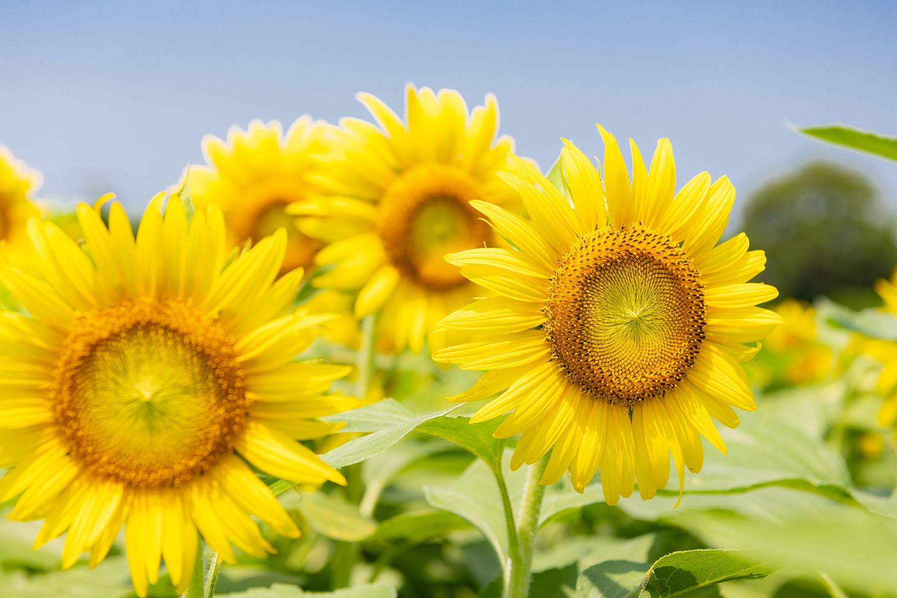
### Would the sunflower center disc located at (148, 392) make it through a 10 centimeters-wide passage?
Yep

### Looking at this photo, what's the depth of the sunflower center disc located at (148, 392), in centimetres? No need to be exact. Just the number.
40

